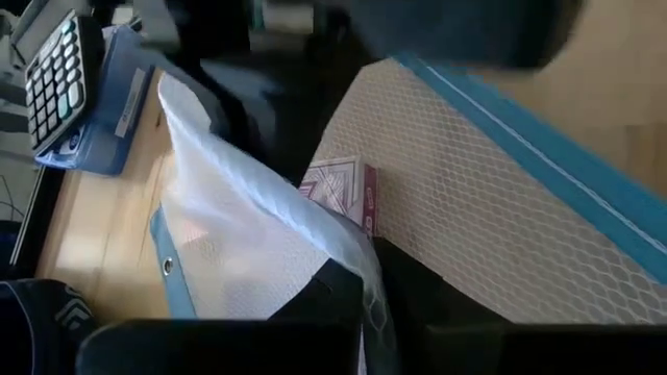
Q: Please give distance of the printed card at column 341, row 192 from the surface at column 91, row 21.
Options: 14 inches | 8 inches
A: 14 inches
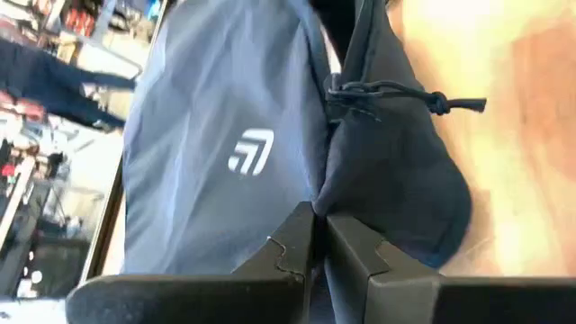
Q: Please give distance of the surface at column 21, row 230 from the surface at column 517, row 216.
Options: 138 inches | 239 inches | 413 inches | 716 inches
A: 138 inches
